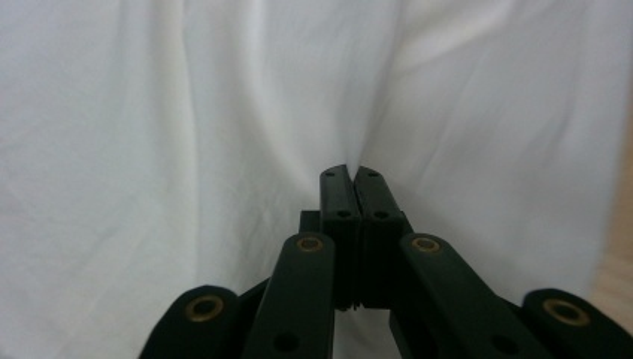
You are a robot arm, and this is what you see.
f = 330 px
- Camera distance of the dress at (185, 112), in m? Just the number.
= 0.175
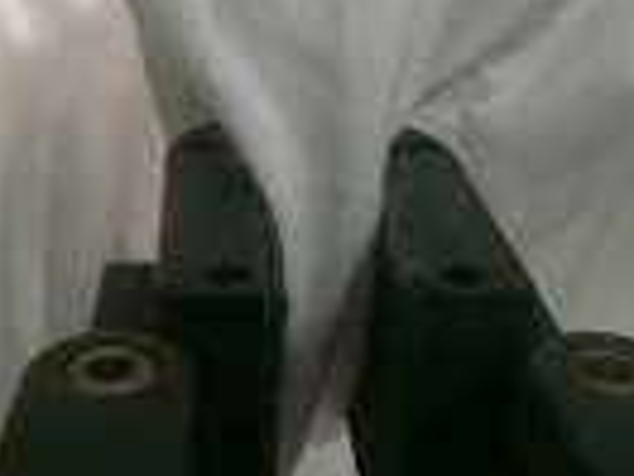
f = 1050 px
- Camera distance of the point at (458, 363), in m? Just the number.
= 0.079
